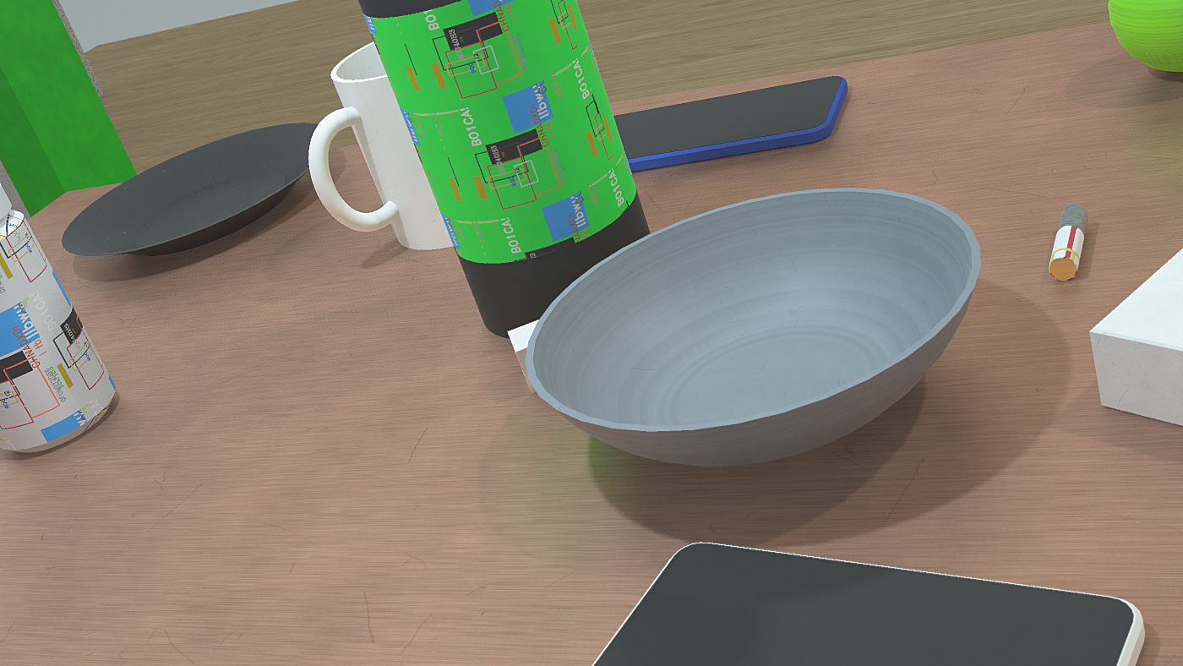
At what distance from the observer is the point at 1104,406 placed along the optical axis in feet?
1.543

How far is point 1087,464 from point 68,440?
484 millimetres

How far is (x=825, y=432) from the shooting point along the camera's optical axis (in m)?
0.461

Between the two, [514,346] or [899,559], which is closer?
[899,559]

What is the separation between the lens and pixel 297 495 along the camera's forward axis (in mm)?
583

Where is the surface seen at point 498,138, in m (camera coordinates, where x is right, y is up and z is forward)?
(-0.038, 0.081, 0.592)

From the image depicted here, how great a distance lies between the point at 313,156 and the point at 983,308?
358 mm

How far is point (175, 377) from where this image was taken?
2.386 ft

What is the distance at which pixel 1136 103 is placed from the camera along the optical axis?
66.3cm

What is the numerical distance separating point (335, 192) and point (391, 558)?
279mm

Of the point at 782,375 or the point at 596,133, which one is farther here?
the point at 596,133

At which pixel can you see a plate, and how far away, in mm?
(195,195), 979 mm

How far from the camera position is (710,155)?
75.8cm

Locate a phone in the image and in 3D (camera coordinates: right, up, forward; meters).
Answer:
[732,124], at (0.076, 0.113, 0.774)

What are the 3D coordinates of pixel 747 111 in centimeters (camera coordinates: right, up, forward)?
(8.6, 12.2, 78.5)

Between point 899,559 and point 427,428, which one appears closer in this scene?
point 899,559

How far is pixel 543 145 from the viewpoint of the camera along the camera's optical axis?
23.52 inches

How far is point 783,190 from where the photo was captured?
69.9cm

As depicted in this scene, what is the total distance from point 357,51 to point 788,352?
350mm
